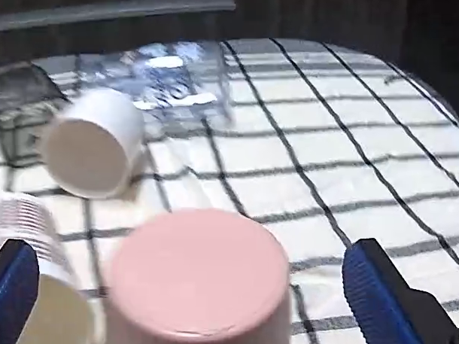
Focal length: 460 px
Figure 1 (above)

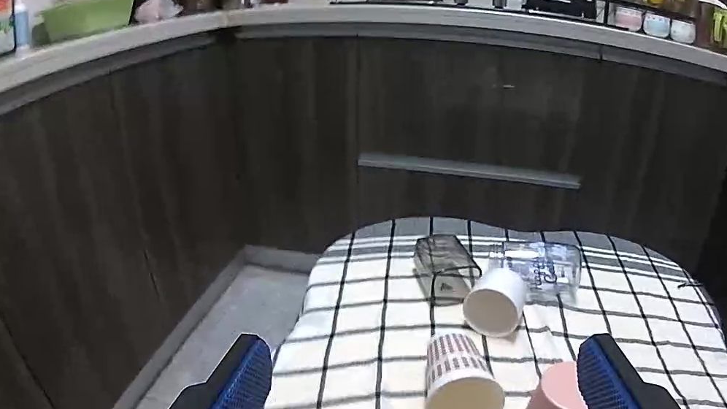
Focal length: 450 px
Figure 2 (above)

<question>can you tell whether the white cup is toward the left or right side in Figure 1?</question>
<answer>Left.</answer>
